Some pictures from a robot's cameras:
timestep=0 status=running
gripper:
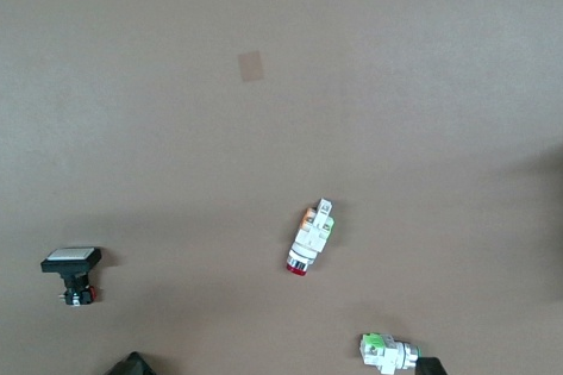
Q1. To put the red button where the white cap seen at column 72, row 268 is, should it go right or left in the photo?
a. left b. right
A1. a

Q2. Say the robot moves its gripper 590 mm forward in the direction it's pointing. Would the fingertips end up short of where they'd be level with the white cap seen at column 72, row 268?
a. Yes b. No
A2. b

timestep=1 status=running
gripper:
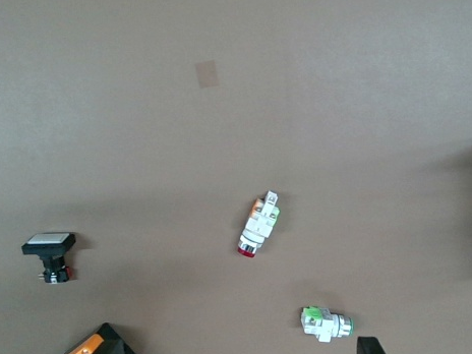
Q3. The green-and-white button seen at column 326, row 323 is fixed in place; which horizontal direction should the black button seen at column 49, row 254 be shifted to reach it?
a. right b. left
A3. a

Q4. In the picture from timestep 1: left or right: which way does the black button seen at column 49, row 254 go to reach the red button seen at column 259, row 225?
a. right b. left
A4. a

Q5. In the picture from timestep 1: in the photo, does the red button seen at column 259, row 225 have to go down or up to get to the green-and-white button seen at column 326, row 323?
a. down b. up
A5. a

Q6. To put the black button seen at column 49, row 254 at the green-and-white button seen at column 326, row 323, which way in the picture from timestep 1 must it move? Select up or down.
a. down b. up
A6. a

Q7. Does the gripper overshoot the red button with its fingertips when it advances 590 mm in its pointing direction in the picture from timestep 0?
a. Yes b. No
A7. a

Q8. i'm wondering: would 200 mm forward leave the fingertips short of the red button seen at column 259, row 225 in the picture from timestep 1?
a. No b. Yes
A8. b

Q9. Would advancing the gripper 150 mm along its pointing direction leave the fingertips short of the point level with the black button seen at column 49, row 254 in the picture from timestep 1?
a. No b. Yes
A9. b

